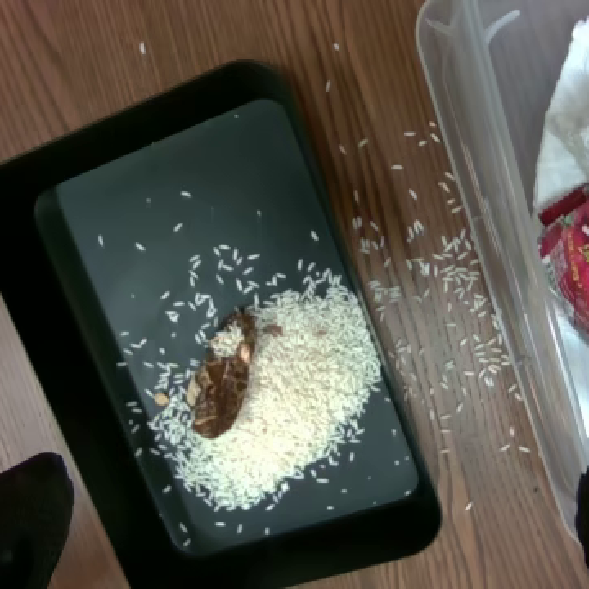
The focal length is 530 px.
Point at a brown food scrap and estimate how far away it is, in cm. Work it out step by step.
Position in the image: (221, 378)
Edge pixels: (198, 431), (253, 320)
Size in pixels = sqrt((253 - 198)^2 + (431 - 320)^2) = 124 px
Real size: about 6.8 cm
Depth = focal length * real size / size in pixels = 530 * 6.8 / 124 = 29.1 cm
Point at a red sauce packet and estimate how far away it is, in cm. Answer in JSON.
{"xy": [581, 247], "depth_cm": 26.1}
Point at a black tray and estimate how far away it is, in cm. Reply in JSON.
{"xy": [206, 141], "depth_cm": 29.6}
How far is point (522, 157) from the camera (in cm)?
27.6
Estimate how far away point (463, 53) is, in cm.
27.4
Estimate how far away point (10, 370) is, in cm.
33.4
